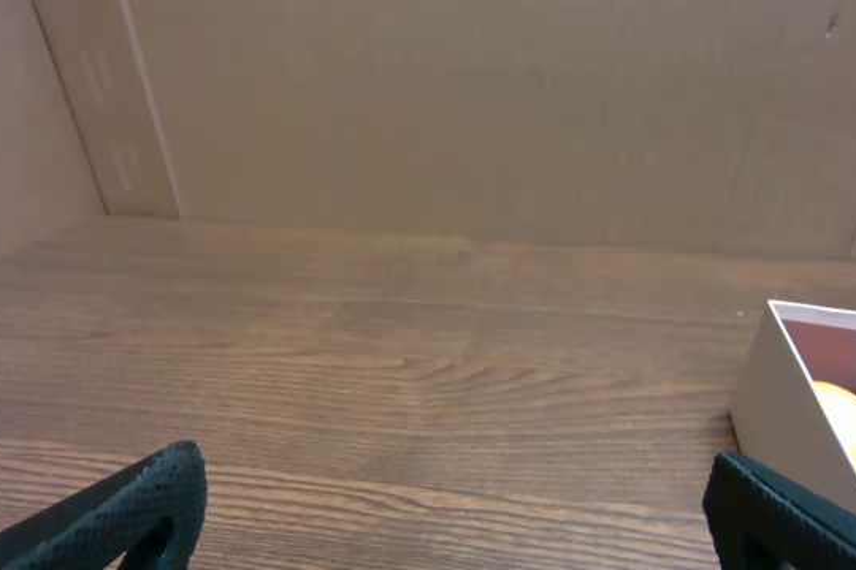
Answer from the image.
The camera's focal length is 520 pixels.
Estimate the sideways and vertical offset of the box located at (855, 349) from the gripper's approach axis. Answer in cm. 24.4cm to the right, 10.1cm down
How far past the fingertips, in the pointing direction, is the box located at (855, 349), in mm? 195mm
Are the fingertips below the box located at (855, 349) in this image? yes
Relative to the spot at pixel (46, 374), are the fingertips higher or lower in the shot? lower
